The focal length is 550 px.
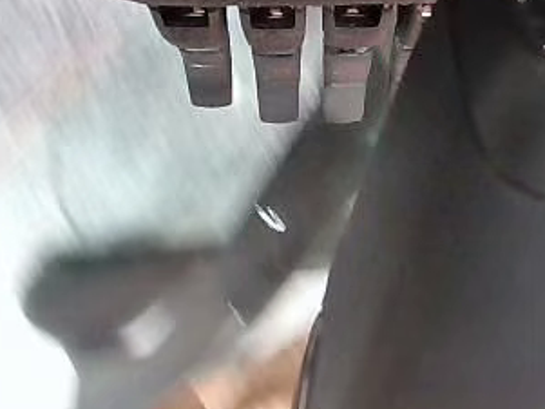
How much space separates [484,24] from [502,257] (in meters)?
0.03

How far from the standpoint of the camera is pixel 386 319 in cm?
7.6

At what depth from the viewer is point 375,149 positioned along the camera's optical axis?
3.01 inches

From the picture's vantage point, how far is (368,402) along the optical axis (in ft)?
0.28

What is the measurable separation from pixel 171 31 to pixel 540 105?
0.09 metres

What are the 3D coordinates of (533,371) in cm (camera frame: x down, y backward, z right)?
(2.1, -7.1, 3.4)

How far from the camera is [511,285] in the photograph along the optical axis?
63 millimetres

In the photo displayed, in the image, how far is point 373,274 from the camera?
7.5 cm

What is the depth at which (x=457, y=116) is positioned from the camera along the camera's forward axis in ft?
0.20

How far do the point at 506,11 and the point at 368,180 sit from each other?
0.101 ft

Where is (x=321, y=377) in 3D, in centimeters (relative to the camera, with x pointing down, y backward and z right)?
(2.8, -9.3, 0.8)

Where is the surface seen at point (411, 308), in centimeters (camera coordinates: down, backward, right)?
(1.3, -7.2, 1.8)

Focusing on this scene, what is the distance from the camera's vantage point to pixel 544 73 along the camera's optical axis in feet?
0.17

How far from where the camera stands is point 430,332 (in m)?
0.07

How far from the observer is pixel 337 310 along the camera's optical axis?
0.282ft
